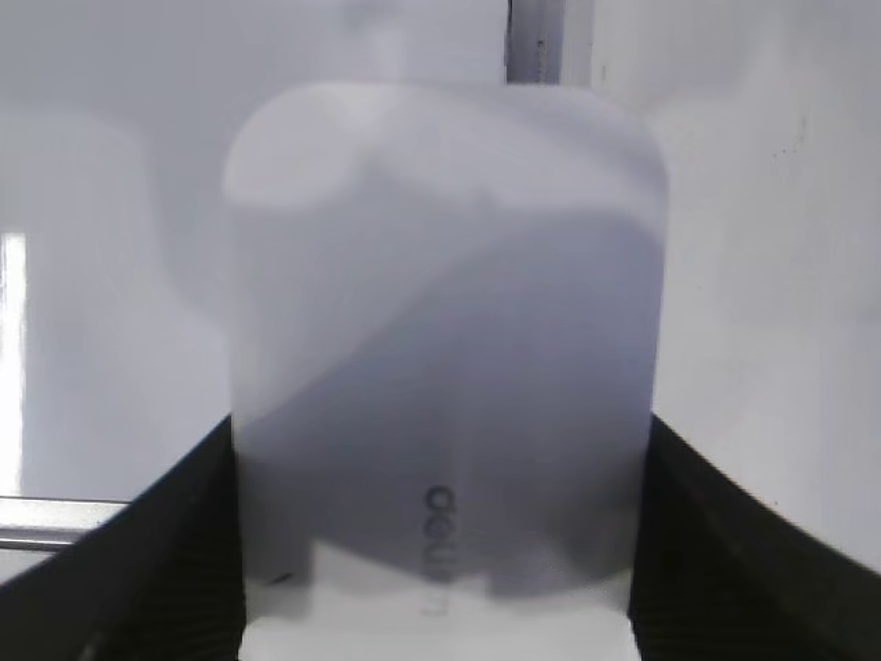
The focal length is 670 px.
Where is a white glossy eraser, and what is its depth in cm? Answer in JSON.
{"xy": [441, 344], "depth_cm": 10.7}
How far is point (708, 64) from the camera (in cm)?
23.8
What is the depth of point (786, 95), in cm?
23.9
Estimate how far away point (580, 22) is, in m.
0.24
